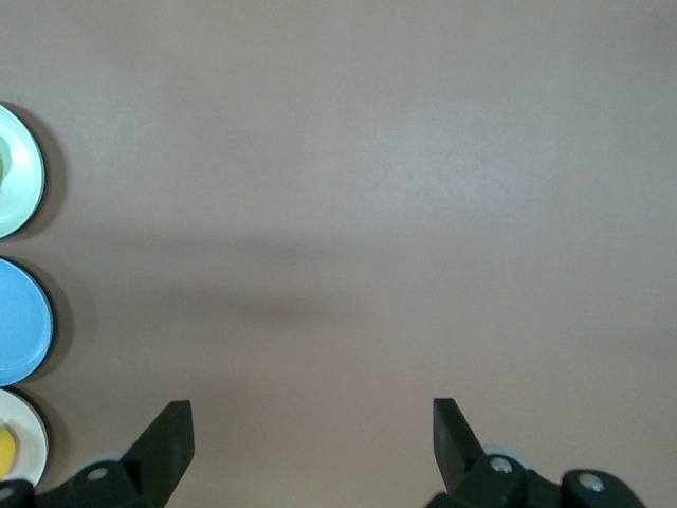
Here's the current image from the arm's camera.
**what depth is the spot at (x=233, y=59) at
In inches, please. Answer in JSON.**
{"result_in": 21.4}

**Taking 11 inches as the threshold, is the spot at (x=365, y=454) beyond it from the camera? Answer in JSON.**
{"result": true}

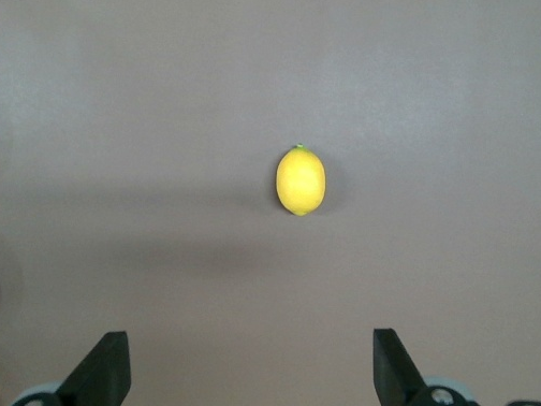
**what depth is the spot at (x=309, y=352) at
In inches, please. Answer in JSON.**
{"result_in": 24.0}

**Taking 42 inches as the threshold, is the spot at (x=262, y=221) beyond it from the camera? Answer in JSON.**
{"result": false}

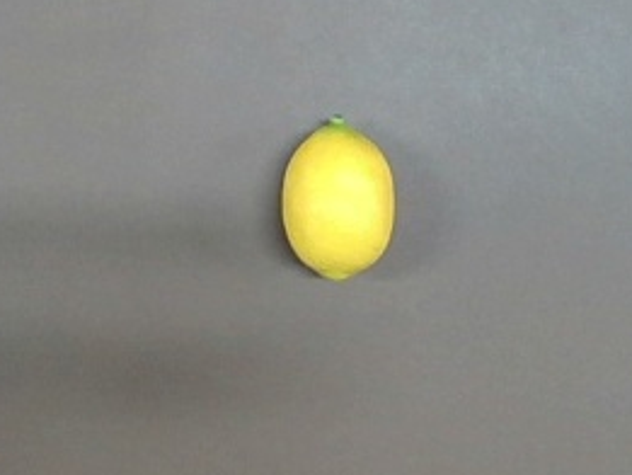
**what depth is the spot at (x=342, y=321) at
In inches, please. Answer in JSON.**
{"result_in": 22.8}

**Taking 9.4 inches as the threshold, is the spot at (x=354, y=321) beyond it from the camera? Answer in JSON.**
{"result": true}

